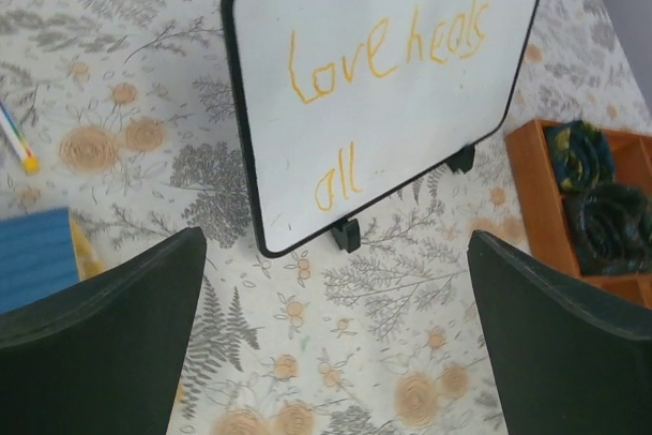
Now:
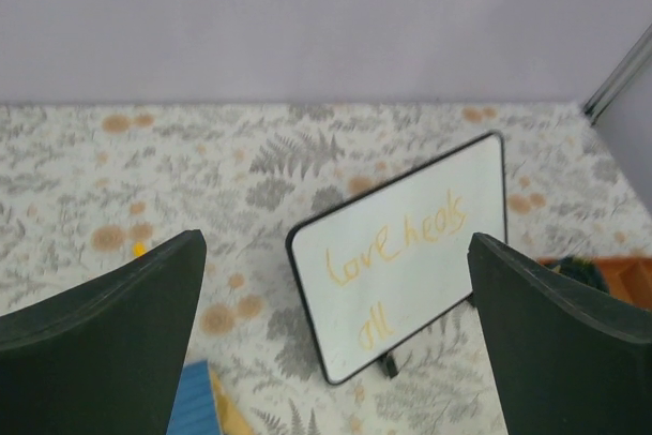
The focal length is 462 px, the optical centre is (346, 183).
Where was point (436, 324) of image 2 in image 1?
[408, 187]
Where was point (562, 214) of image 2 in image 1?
[557, 75]
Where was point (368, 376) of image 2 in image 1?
[318, 247]
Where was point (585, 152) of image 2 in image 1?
[585, 9]
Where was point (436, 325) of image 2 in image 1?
[408, 189]
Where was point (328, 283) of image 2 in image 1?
[285, 96]
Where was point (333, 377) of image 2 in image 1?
[272, 246]
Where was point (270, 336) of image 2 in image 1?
[175, 182]
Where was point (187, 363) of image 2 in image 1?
[35, 211]
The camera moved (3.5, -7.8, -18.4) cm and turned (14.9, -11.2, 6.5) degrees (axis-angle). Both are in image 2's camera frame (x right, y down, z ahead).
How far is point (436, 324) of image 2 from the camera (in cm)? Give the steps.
In image 1: (408, 187)
Lens distortion: small
Corrected for the turn = (408, 187) rotated by (-14.9, 11.2, -6.5) degrees = (515, 300)
Disparity in x = 515 - 436 = 79 px
Pixels from centre = 515 - 346 = 169 px
Depth = (focal length · move right - pixels from centre · move ahead) / disparity = (462 · 3.5 - 169 · (-18.4)) / 79 = (1617 - (-3109.6)) / 79 = 4726.6 / 79 = 59.8 cm
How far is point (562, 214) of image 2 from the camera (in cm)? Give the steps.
In image 1: (557, 75)
Lens distortion: small
Corrected for the turn = (557, 75) rotated by (-14.9, 11.2, -6.5) degrees = (660, 162)
Disparity in x = 660 - 562 = 98 px
Pixels from centre = 660 - 346 = 314 px
Depth = (focal length · move right - pixels from centre · move ahead) / disparity = (462 · 3.5 - 314 · (-18.4)) / 98 = (1617 - (-5777.6)) / 98 = 7394.6 / 98 = 75.5 cm
